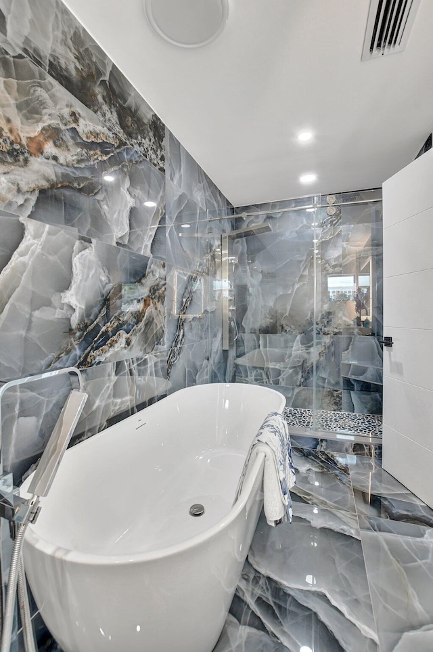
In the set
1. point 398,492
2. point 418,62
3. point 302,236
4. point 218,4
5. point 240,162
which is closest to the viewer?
point 218,4

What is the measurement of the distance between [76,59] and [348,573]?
2726 millimetres

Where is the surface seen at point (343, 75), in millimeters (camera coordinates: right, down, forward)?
(717, -1415, 1706)

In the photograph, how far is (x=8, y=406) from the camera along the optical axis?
1.07 metres

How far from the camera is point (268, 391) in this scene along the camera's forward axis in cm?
241

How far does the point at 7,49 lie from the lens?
1.08 m

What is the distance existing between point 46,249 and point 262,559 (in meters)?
1.79

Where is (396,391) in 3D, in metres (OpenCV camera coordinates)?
(1.36, 0.49, 2.27)

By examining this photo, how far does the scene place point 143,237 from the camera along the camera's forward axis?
6.12ft

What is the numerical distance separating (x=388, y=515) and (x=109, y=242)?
7.53 ft

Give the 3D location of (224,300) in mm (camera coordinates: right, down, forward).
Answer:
(95, -288, 3387)

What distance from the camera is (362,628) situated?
3.93 ft

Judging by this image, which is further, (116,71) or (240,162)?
(240,162)

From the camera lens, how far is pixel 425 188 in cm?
201

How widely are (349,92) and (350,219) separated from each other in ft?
5.73

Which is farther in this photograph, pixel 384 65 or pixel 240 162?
pixel 240 162

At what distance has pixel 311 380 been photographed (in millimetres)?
3418

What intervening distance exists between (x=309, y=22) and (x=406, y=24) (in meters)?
0.44

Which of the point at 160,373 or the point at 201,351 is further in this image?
the point at 201,351

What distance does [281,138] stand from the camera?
2318 mm

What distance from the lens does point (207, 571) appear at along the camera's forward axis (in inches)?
33.3

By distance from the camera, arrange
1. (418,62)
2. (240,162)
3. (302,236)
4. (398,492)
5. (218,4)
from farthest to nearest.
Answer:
(302,236), (240,162), (398,492), (418,62), (218,4)

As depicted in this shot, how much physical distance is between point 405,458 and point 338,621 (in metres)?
1.30
